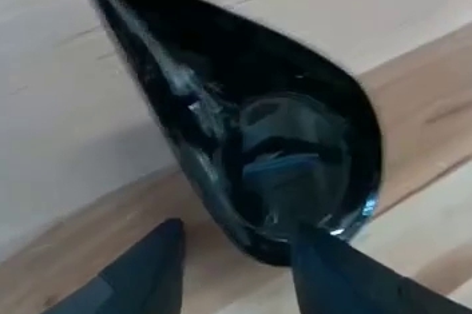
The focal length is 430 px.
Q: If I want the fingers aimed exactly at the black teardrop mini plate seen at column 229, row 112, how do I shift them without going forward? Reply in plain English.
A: In the wrist camera view, aligning the jaws with the black teardrop mini plate seen at column 229, row 112 takes a move of 0.5 centimeters left and 3.3 centimeters up.
